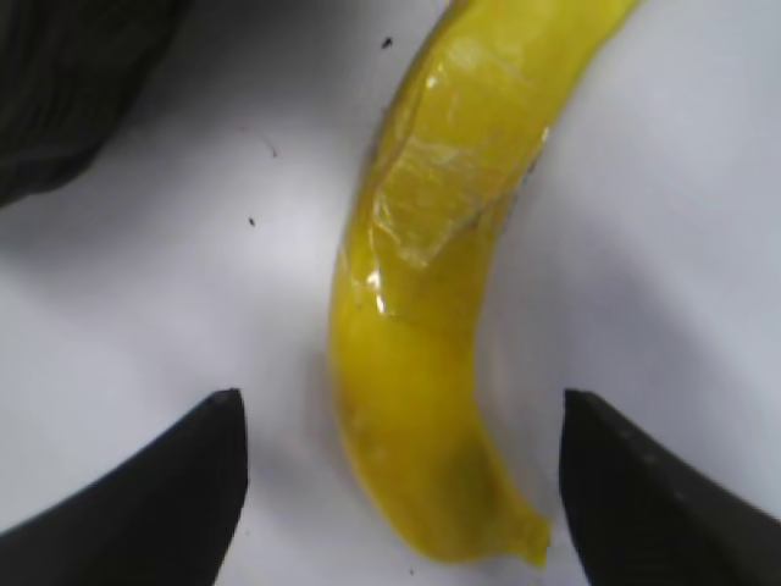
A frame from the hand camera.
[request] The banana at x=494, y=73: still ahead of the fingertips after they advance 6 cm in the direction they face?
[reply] No.
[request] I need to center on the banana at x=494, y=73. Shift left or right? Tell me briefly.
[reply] The banana at x=494, y=73? right.
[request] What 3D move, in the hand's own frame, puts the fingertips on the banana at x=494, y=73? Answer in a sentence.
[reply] It's 2.1 cm to the right, 6.9 cm up and 4.4 cm forward.
